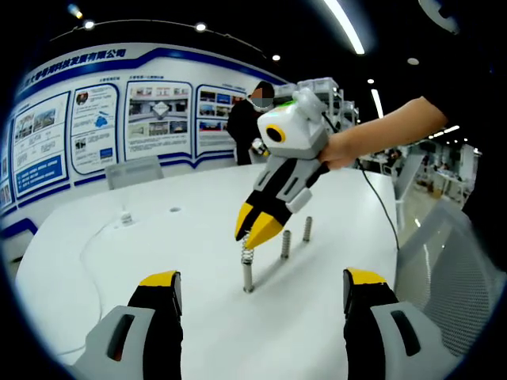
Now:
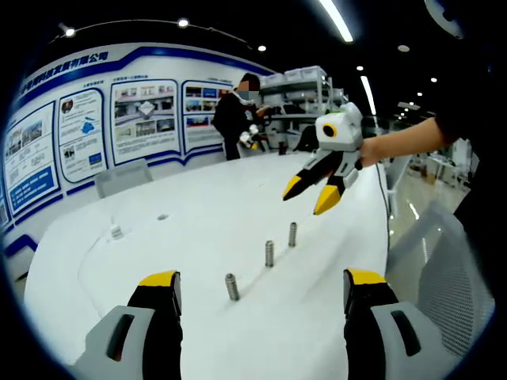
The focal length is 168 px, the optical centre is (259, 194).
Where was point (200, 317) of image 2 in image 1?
[212, 305]
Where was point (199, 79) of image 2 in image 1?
[213, 84]
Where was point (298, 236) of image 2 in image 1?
[312, 231]
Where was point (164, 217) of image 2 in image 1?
[176, 209]
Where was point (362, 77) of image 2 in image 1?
[372, 91]
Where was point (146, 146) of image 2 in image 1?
[157, 145]
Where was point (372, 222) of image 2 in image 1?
[382, 224]
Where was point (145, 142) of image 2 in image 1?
[157, 141]
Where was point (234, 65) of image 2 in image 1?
[248, 73]
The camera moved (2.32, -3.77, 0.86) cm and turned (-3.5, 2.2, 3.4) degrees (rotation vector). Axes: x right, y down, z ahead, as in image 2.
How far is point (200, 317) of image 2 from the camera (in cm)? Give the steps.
Same point in image 1: (212, 305)
Lens distortion: too large to triangulate
Depth by eye ≈ 19.1 cm
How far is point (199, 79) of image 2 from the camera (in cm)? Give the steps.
Same point in image 1: (213, 84)
Lens distortion: too large to triangulate
Depth by eye ≈ 194.4 cm
